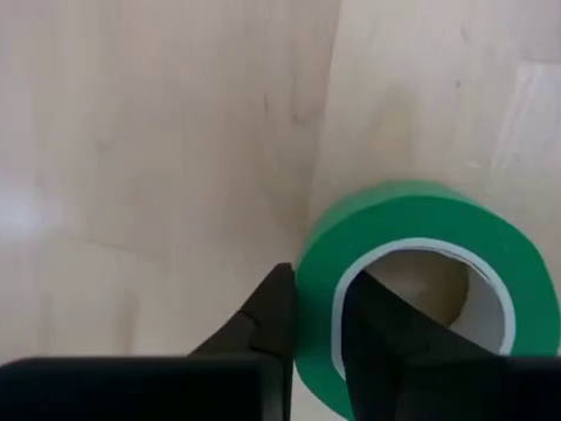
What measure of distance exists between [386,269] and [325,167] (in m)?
0.035

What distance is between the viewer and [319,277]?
8.8cm

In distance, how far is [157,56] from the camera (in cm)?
11.9

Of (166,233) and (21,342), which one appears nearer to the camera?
(166,233)

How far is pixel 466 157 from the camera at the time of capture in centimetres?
10.3

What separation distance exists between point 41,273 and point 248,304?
0.116 meters

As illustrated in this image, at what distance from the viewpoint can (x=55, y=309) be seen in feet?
0.500

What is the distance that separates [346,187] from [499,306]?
50 millimetres

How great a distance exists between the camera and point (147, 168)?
128mm

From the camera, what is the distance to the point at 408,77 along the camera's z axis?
10.3 cm

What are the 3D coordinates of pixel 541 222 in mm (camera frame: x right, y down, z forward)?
(70, 3, 102)

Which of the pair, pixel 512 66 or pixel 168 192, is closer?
pixel 512 66

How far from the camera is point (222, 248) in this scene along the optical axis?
12.7 cm

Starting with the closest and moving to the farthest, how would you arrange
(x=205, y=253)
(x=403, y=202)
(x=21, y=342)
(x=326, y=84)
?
(x=403, y=202)
(x=326, y=84)
(x=205, y=253)
(x=21, y=342)

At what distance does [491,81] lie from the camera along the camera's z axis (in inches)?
3.86

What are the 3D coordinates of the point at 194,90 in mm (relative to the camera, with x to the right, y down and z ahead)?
(-27, -37, 118)

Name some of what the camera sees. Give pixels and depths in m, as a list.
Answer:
- green tape roll [427,291]: 0.113 m

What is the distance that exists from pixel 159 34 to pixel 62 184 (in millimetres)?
66
